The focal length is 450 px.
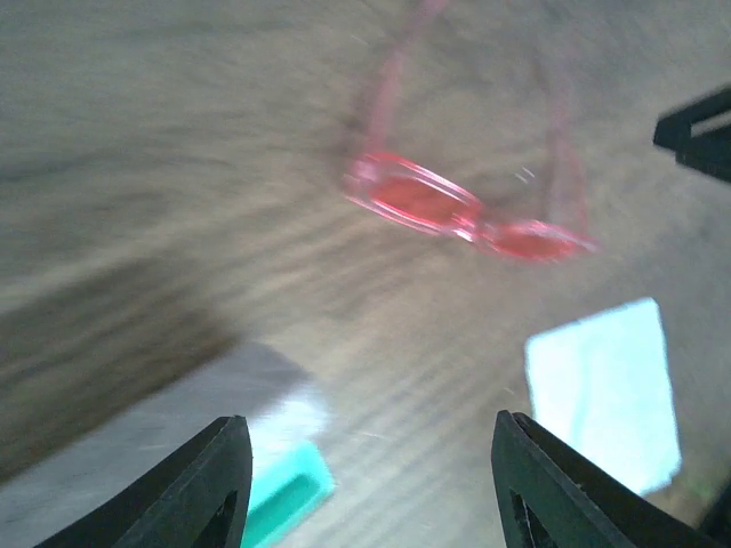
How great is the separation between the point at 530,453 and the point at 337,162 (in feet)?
0.602

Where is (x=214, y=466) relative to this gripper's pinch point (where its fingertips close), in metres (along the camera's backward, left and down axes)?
(0.021, 0.027, -0.003)

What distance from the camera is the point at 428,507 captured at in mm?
243

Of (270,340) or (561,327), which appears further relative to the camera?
(561,327)

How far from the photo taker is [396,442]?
9.31 inches

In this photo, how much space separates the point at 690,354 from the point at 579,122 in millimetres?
210

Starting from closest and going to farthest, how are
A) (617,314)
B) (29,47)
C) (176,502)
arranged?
(176,502) → (29,47) → (617,314)

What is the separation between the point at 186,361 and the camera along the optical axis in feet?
0.632

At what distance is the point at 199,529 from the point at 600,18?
0.401m

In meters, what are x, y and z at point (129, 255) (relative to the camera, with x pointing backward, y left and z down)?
(-0.185, 0.100, -0.009)

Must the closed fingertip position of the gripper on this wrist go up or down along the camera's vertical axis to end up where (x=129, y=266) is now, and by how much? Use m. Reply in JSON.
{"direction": "up", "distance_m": 0.039}

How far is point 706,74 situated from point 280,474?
1.542 feet

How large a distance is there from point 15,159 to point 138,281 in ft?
0.207

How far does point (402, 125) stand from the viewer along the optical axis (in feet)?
0.812

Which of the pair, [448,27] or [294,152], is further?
[448,27]

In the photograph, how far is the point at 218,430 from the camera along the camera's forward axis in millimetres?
82

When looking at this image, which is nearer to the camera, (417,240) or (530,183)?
(417,240)

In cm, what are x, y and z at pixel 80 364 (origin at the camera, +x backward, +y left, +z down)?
(-17.5, 11.5, 3.4)

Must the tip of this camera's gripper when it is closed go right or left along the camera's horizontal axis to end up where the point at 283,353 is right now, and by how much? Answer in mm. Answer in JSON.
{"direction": "left", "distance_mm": 41}

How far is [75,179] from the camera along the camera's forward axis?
0.583ft

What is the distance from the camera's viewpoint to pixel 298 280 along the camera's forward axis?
0.217 meters

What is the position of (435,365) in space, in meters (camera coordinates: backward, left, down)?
(-0.250, -0.037, 0.049)

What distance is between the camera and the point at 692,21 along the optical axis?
1.259 feet

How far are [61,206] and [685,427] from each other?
438 mm

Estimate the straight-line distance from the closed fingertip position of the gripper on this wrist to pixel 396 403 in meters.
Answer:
0.147

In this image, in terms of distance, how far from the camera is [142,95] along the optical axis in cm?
19.0

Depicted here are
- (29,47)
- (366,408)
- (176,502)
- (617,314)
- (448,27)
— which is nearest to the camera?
(176,502)
